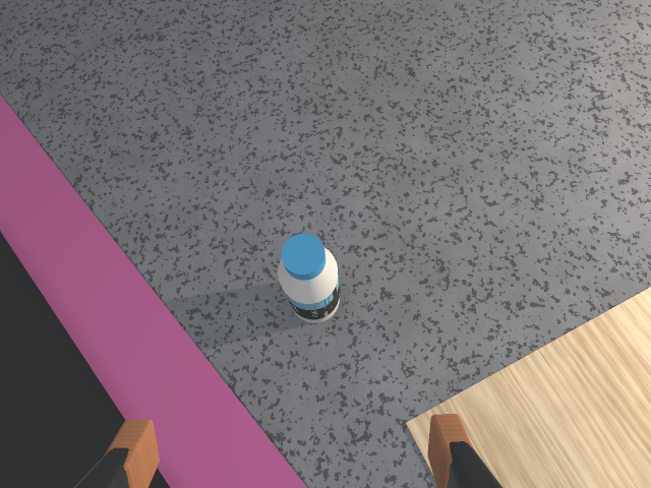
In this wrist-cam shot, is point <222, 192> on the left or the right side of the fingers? left
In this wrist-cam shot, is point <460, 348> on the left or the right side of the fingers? right
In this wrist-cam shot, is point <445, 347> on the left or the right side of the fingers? right
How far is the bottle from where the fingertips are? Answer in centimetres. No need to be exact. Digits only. 15
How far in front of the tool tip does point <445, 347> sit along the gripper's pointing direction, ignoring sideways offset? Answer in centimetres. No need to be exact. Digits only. 21
